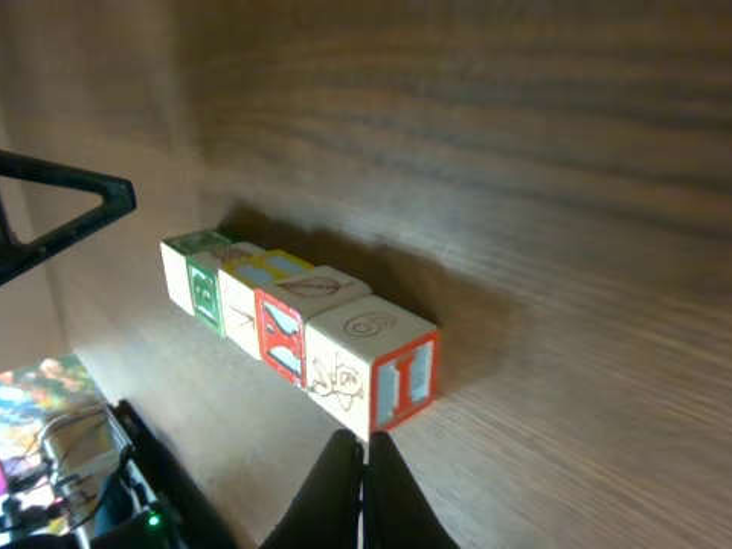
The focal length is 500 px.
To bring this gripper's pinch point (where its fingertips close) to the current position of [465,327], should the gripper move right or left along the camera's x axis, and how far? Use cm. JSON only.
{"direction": "right", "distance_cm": 3.1}

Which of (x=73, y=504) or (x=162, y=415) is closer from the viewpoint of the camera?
(x=162, y=415)

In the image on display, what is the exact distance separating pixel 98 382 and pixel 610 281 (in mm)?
731

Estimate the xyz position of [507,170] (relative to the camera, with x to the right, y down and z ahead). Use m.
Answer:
(0.035, -0.026, 0.123)

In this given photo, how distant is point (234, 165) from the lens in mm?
227

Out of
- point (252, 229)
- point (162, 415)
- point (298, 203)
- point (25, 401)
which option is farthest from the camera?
point (25, 401)

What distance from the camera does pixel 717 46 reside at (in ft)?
0.282

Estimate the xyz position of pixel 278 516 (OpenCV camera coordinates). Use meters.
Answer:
(-0.054, 0.149, 0.302)

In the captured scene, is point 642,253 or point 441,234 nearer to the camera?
point 642,253

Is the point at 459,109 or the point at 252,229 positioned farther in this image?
the point at 252,229

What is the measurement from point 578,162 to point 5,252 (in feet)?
0.783

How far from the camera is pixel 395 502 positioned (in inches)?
2.56

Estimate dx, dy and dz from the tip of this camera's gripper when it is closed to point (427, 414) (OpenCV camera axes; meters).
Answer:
(0.023, 0.013, 0.075)

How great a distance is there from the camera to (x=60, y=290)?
0.728m

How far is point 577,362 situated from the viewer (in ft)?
0.402

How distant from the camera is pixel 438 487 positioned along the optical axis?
0.176 metres

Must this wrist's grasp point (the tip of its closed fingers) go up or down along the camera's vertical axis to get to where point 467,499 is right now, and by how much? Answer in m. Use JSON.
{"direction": "down", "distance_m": 0.041}

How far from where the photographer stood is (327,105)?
167 mm

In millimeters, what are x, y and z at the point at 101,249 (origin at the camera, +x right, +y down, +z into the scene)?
(-251, -24, 464)

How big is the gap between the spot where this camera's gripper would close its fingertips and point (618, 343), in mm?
65

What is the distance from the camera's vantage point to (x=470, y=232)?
136mm

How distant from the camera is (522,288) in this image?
129mm

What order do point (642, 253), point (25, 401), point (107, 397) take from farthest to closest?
1. point (25, 401)
2. point (107, 397)
3. point (642, 253)

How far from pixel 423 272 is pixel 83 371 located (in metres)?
2.624

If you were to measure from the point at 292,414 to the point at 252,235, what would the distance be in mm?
92

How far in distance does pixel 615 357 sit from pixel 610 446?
24mm

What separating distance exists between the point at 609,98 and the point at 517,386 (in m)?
0.077
